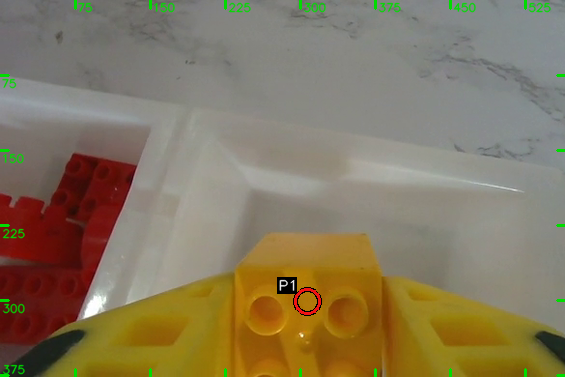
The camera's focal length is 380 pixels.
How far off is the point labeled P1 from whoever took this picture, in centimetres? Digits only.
8.1

